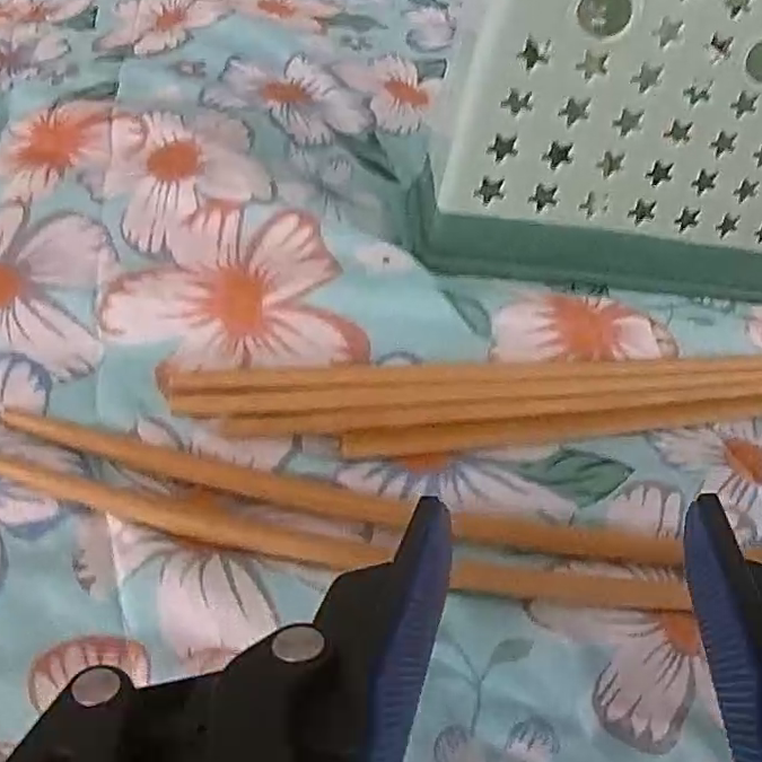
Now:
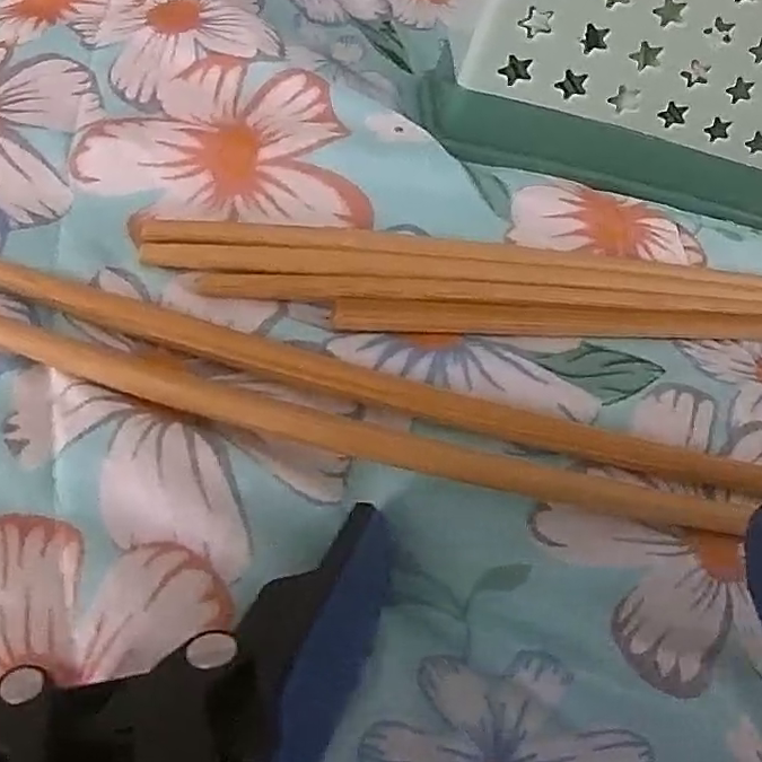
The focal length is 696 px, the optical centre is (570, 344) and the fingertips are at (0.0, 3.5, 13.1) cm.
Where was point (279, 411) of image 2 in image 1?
[300, 539]
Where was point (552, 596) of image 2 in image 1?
[547, 669]
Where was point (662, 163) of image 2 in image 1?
[636, 255]
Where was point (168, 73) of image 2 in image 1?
[174, 222]
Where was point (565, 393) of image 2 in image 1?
[544, 500]
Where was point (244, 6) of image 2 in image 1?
[235, 144]
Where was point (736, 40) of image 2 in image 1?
[696, 137]
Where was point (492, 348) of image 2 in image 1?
[479, 464]
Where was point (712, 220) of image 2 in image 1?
[686, 304]
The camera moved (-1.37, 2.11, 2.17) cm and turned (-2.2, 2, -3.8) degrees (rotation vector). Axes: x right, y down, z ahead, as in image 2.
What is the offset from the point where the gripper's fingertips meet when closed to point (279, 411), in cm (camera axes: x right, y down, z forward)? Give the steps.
Same point in image 1: (300, 539)
Lens distortion: too large to triangulate
Depth by eye: about 11.4 cm
Right of the camera: about -5.1 cm
Down from the camera: about 1.2 cm
Offset = (right, down, depth) - fingertips = (-5.1, 1.2, 11.4) - (0.0, 3.5, 13.1) = (-5.1, -2.3, -1.7) cm
If I closed now, would that point be between the fingertips? no
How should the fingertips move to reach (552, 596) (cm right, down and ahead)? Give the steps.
Same point in image 1: (547, 669)
Lens distortion: too large to triangulate
Depth by eye: about 11.9 cm
Right of the camera: about -0.3 cm
Down from the camera: about 4.5 cm
Offset = (right, down, depth) - fingertips = (-0.3, 4.5, 11.9) - (0.0, 3.5, 13.1) = (-0.3, 1.0, -1.2) cm
If I closed now, would that point be between the fingertips? yes
